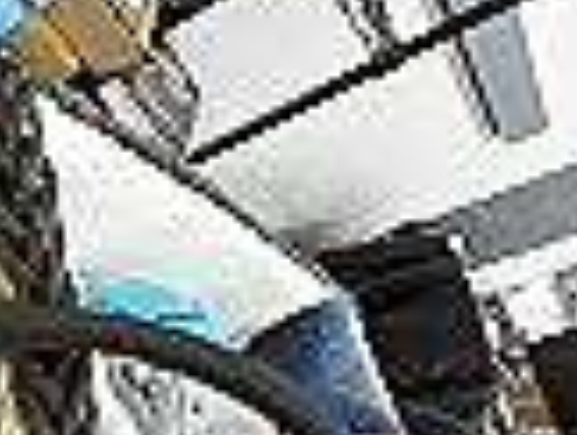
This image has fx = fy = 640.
Q: The spot at pixel <138, 89> is it farther from camera than the spot at pixel <288, 139>? (Y/N)
A: N
Q: Estimate depth: the spot at pixel <423, 331>. (in metres) Reply in plain English.
A: Along the camera's viewing axis, the spot at pixel <423, 331> is 1.57 m out.
Q: Tell me how far into the scene the spot at pixel <181, 89> sits, measured from the camera. (in metres) Reply in plain English.
A: From the viewpoint of this photo, the spot at pixel <181, 89> is 1.08 m away.
Q: How far off is the spot at pixel <302, 146> from whoever took this picture (metres)? Reply in plain English.
A: In this image, the depth of the spot at pixel <302, 146> is roughly 1.69 m.
Q: How much more depth does the spot at pixel <566, 388> have than the spot at pixel <174, 82> (metres)? Reply in plain English.
A: Behind the spot at pixel <174, 82>, at a greater camera distance, sits the spot at pixel <566, 388>, by 1.05 m.
Q: how far away is the spot at pixel <566, 388> from the spot at pixel <302, 146>
(in metres) Reply in plain English.
A: The actual distance between the spot at pixel <302, 146> and the spot at pixel <566, 388> is close to 1.21 m.
